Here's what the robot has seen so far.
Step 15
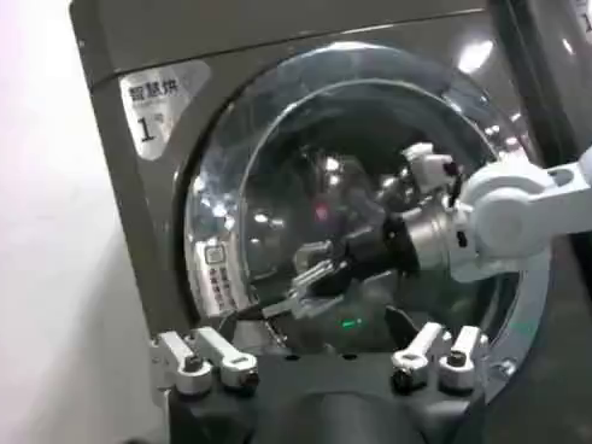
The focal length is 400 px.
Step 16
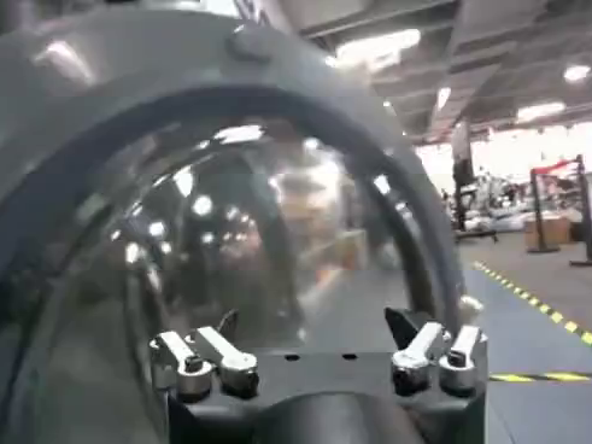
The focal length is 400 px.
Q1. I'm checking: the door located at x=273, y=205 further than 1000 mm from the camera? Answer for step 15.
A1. no

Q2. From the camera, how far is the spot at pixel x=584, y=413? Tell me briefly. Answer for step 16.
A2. 1121 mm from the camera.

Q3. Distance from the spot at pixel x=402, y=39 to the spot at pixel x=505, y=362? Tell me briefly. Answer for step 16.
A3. Looks like 5900 mm.

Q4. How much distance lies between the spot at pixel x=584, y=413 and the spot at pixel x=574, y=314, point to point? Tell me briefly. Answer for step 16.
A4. roughly 1107 mm

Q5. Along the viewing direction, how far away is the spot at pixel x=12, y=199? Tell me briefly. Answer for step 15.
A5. Around 1305 mm.

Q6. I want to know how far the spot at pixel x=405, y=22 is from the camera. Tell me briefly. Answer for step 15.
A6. About 643 mm.

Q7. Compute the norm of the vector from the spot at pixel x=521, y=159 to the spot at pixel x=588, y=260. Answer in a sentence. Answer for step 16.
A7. I'd say 4879 mm.

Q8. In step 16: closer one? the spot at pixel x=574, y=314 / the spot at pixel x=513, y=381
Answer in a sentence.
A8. That would be the spot at pixel x=513, y=381.

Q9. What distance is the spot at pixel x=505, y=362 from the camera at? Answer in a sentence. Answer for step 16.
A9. It's 1563 mm away.

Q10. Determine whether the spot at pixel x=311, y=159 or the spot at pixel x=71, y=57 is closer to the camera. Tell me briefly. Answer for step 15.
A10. The spot at pixel x=311, y=159, I think.

